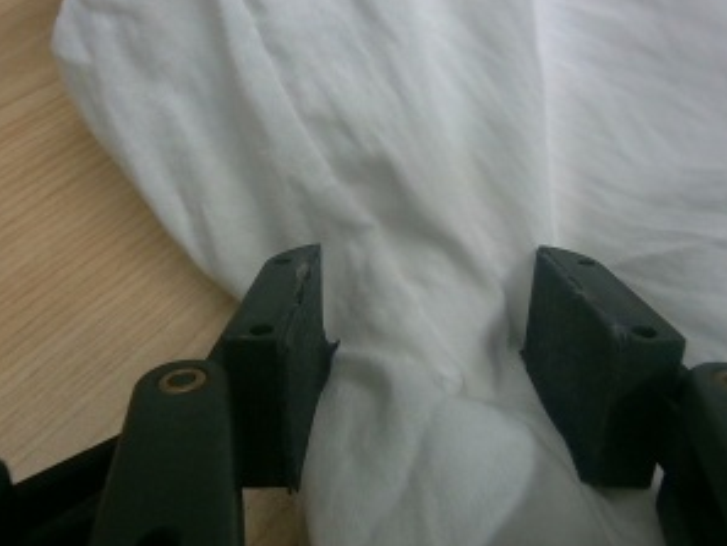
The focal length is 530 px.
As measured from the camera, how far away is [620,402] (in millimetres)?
72

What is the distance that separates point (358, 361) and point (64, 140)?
9.8 centimetres

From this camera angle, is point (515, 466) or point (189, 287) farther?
point (189, 287)

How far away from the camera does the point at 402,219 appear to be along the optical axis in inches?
4.19

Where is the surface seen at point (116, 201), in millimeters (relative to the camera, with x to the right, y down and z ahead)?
(-58, -17, 127)

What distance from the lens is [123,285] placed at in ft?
0.395

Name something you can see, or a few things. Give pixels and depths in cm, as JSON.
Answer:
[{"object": "white cloth", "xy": [424, 226], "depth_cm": 10.5}]

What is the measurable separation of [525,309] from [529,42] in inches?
2.82

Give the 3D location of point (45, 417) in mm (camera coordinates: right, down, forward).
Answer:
(-64, 29, 107)

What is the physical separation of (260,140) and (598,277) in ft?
0.242

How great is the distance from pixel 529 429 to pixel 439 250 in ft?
0.120

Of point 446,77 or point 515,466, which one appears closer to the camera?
point 515,466

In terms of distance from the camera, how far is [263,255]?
105 millimetres

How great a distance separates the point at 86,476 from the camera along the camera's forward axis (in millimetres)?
66

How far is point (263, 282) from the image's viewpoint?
0.087m

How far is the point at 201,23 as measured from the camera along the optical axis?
0.133m

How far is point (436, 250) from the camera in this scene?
10.3 centimetres
